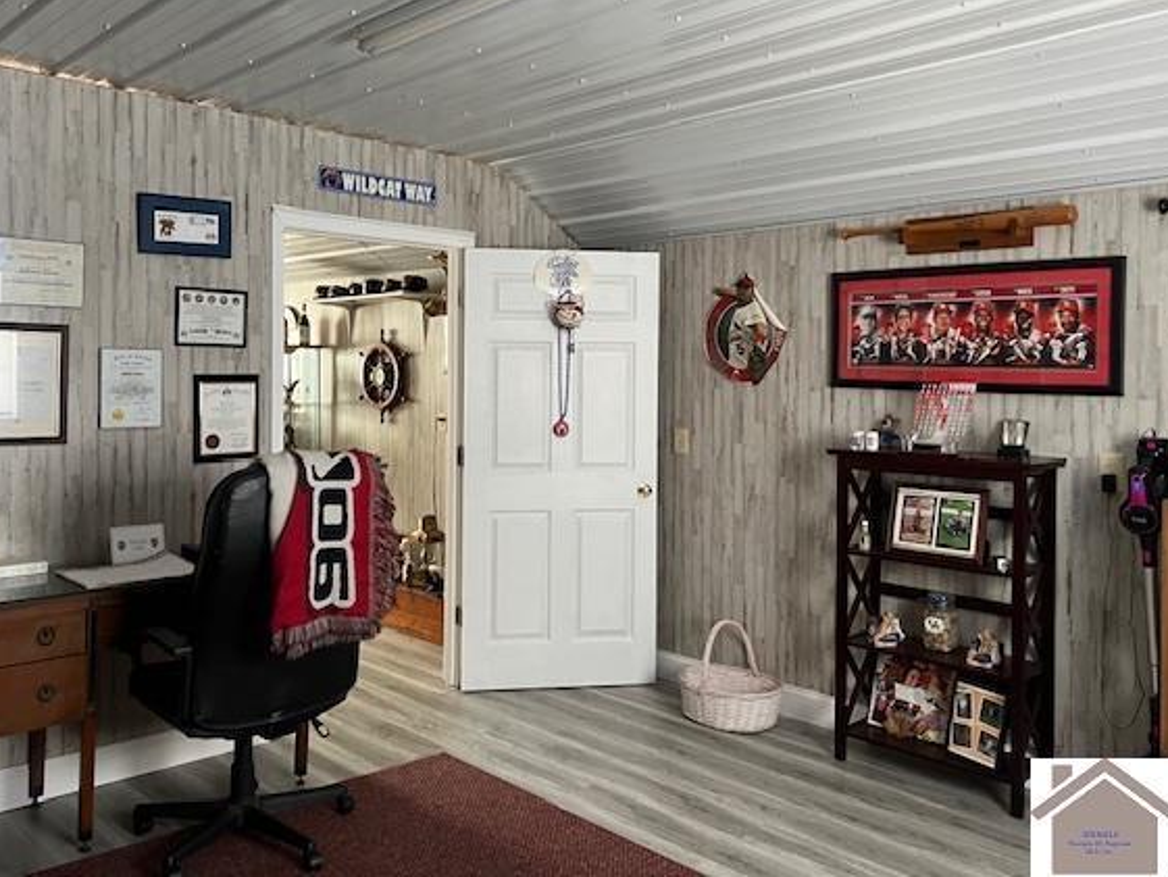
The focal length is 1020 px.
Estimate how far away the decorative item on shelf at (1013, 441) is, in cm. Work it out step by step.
Endpoints: (1013, 418), (1013, 458)
Real size: about 14.6 cm
Size in the image = 458 - 418 = 40 px
Distance = focal length * real size / size in the image = 1020 * 14.6 / 40 = 372.3 cm
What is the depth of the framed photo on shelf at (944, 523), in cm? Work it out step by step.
Endpoints: (891, 523), (986, 523)
Real size: about 35.4 cm
Size in the image = 986 - 891 = 95 px
Distance = focal length * real size / size in the image = 1020 * 35.4 / 95 = 380.1 cm
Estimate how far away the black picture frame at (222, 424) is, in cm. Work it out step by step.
Endpoints: (226, 374), (226, 461)
Real size: about 34.1 cm
Size in the image = 461 - 374 = 87 px
Distance = focal length * real size / size in the image = 1020 * 34.1 / 87 = 399.8 cm
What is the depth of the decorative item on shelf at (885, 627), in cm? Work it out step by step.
Endpoints: (887, 610), (887, 649)
Real size: about 14.9 cm
Size in the image = 649 - 610 = 39 px
Distance = focal length * real size / size in the image = 1020 * 14.9 / 39 = 389.7 cm
